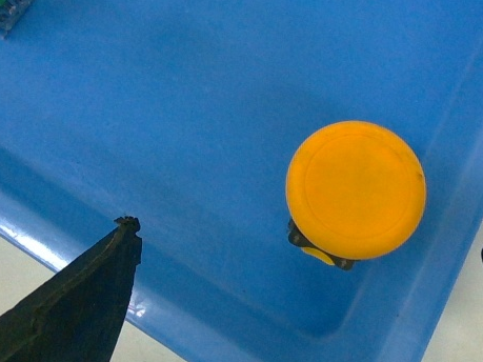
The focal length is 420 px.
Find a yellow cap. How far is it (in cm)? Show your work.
Position in the image: (356, 187)
Edge pixels: (286, 201), (426, 188)
Apparent size = sqrt((426 - 286)^2 + (201 - 188)^2) = 141 px
Real size: about 3.9 cm
Distance from the camera = focal length * real size / apparent size = 420 * 3.9 / 141 = 11.6 cm
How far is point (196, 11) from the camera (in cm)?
21.7
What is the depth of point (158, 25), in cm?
21.5
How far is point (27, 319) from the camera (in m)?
0.067
